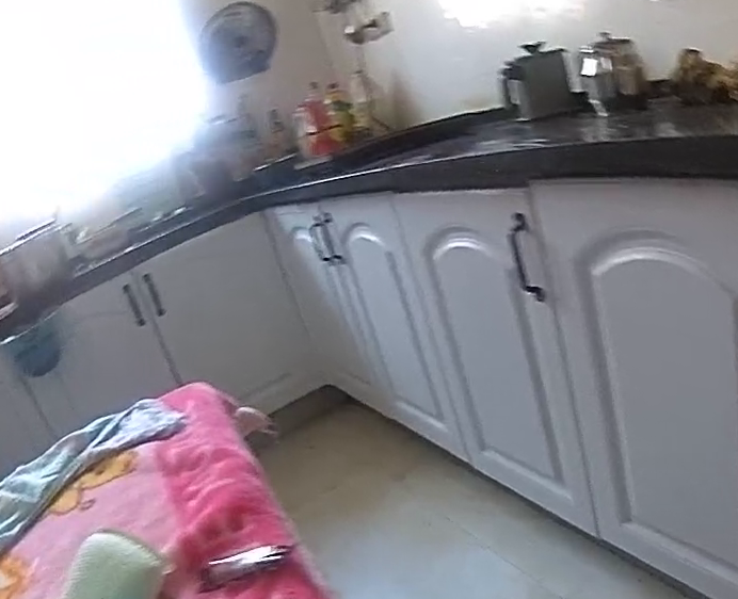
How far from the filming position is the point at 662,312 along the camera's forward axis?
2.243 ft

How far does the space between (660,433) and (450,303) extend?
1.545 ft

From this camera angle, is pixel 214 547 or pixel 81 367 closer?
pixel 214 547

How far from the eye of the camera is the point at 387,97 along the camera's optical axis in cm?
222.7

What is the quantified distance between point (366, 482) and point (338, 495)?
7.9cm

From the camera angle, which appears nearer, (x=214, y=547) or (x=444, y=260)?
(x=214, y=547)

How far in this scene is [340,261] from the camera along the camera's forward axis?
60.77 inches

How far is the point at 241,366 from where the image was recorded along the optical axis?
1.949 metres

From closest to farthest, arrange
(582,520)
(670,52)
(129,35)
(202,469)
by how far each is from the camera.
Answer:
(202,469), (582,520), (670,52), (129,35)

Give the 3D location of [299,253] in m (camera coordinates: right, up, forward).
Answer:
(-0.194, 0.132, 1.811)

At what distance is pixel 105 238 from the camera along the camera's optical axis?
207.6 cm

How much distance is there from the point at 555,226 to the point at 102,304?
1.378m

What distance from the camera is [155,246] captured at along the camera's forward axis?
1824 millimetres

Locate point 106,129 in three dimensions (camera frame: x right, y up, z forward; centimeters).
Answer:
(-96.4, 65.0, 219.8)

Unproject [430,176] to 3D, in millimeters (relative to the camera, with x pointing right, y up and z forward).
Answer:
(89, 193, 1011)

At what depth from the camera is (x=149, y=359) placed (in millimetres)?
1825

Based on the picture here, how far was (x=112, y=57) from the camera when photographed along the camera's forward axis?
7.168ft

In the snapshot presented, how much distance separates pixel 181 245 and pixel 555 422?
4.152 feet

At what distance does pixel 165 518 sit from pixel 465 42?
1.550 meters

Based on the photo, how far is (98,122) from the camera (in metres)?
2.186

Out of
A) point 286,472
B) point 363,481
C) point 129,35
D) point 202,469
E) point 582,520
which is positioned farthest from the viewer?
point 129,35

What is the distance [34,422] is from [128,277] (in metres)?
0.483

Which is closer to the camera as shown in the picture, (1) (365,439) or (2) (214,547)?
(2) (214,547)
